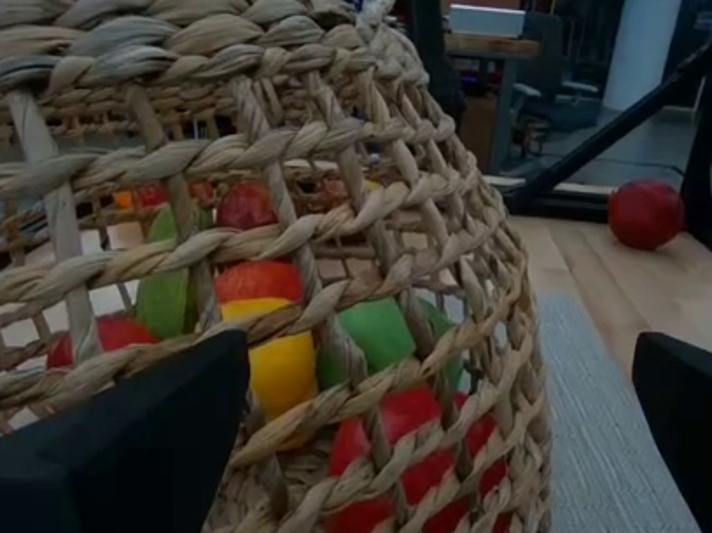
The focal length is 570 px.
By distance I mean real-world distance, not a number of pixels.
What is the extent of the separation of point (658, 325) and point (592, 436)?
0.187 metres

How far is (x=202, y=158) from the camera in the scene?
12.0cm

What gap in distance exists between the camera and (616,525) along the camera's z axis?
28.2 cm

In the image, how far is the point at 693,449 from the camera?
8.6 centimetres

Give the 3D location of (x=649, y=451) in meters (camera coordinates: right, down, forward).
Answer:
(0.181, 0.114, 0.334)

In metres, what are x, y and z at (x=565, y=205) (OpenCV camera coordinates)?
(0.284, -0.083, 0.745)

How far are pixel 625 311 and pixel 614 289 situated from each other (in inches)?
1.84

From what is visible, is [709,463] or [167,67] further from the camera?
[167,67]

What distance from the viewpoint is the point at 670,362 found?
92mm

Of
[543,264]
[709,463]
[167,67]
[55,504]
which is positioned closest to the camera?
[55,504]

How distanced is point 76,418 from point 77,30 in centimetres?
9.3

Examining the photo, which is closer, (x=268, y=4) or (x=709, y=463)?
(x=709, y=463)

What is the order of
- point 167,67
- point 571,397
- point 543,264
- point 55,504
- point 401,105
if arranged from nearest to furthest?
point 55,504 < point 167,67 < point 401,105 < point 571,397 < point 543,264

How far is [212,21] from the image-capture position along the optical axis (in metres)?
0.130

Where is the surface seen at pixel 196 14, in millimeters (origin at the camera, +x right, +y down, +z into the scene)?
(-37, -59, 134)

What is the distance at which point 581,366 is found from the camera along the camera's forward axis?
1.358 feet

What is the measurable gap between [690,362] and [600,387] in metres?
0.336

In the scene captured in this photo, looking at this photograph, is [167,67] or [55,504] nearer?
[55,504]

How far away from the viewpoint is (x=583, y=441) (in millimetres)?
339

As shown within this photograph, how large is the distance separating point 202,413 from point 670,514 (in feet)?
0.985

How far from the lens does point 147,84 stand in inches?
4.78

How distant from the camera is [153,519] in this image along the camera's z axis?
7.5 centimetres

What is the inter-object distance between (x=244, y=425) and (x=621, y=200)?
664mm
